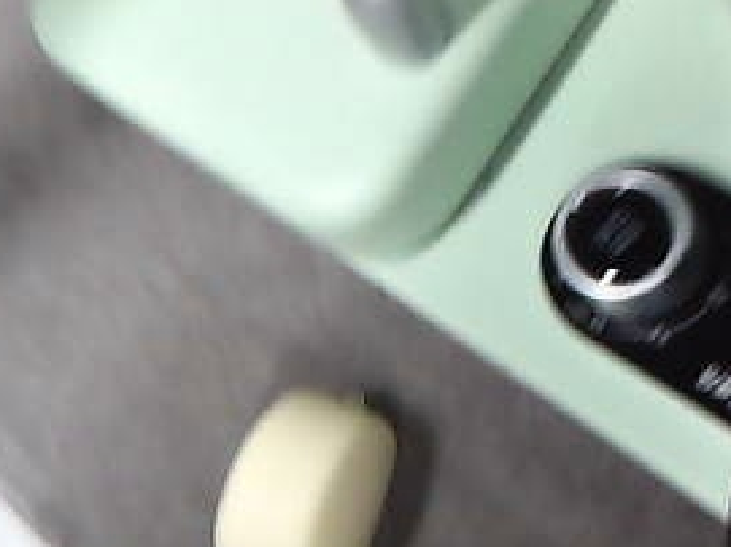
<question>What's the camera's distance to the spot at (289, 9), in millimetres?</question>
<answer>337 mm</answer>
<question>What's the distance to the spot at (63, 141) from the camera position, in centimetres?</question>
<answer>48.6 cm</answer>
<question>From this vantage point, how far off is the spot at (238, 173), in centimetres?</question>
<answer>33.4 cm</answer>
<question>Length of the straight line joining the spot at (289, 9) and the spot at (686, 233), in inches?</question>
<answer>5.0 in</answer>
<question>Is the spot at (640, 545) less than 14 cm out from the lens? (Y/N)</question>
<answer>N</answer>
